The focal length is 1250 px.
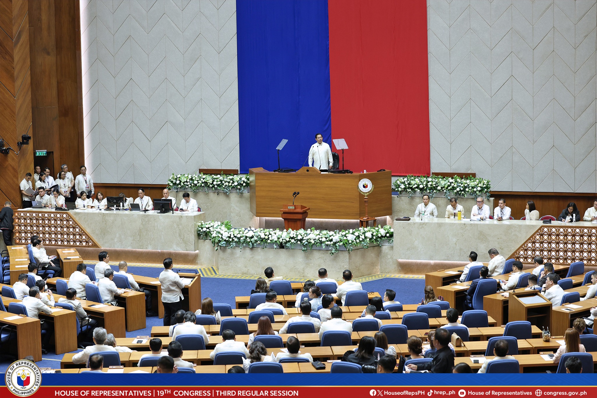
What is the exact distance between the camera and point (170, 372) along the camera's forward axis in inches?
452

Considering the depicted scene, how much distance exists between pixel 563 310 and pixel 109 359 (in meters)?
7.02

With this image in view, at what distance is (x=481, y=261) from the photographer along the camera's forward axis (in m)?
25.8

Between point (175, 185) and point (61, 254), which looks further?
point (175, 185)

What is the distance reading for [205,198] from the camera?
35.1m

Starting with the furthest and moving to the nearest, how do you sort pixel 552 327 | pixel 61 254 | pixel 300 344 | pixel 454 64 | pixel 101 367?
pixel 454 64 > pixel 61 254 > pixel 552 327 > pixel 300 344 > pixel 101 367

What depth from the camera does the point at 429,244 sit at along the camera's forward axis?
26.4m

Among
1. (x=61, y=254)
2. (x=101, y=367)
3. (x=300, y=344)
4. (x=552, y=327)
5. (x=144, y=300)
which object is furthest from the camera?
(x=61, y=254)

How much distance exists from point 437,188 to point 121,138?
11.8 metres

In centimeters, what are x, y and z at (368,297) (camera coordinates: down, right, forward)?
(157, 111, 1995)

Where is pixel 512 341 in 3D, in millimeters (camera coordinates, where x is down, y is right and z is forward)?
(1616, 2435, 14219)

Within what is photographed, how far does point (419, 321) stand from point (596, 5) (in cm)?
1675

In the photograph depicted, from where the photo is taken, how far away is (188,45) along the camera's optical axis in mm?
37312

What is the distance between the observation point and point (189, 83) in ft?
123

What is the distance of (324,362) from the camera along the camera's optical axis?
1345cm

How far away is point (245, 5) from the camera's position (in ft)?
119

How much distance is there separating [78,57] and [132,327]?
774 inches

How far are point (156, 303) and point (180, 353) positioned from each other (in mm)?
9932

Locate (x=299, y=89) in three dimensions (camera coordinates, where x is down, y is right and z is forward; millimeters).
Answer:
(-3130, 29, 35937)

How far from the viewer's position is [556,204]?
32531mm

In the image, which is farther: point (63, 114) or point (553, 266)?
point (63, 114)

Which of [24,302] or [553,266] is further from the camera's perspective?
[553,266]

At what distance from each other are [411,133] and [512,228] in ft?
31.4
